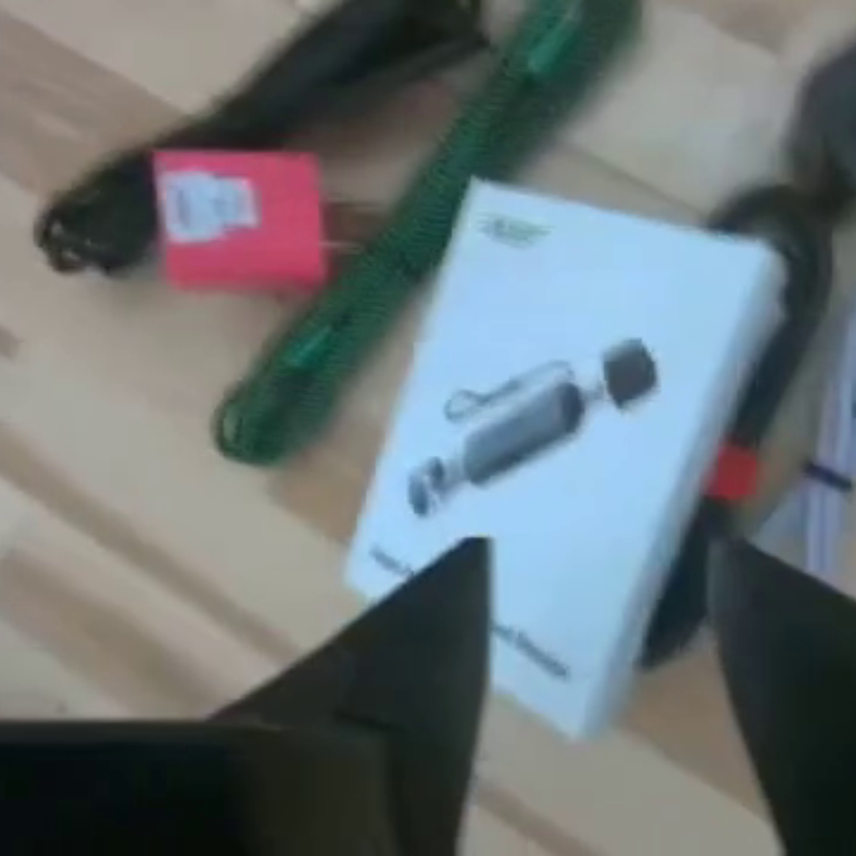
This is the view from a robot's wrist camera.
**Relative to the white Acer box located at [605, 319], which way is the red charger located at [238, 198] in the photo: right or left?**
left

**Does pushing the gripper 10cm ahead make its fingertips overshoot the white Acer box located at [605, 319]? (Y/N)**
Y

